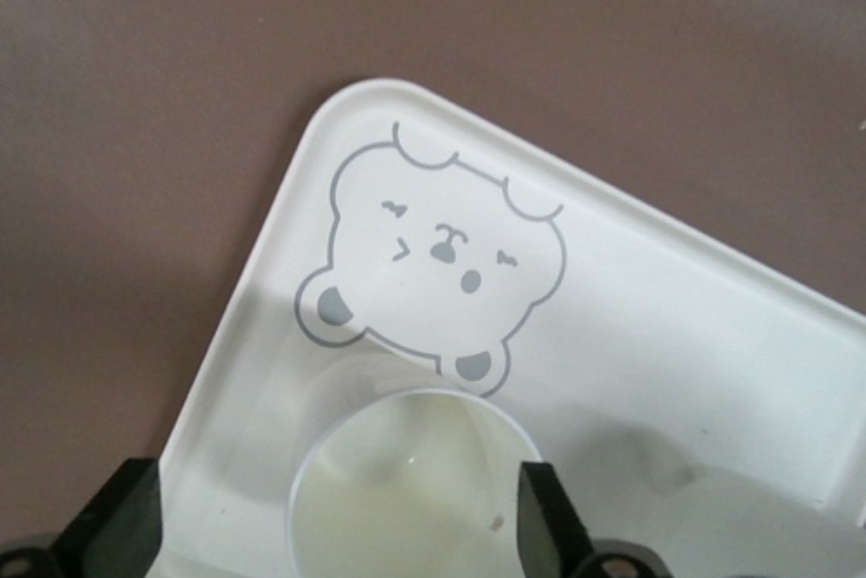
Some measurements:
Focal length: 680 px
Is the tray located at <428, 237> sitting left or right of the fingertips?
right
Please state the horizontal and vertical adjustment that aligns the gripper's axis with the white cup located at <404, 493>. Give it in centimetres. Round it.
right 2, down 4
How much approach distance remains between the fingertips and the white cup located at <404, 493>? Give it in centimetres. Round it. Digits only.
9
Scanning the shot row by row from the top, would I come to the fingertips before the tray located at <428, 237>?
no
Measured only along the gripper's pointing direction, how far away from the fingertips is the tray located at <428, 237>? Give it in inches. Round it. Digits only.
4
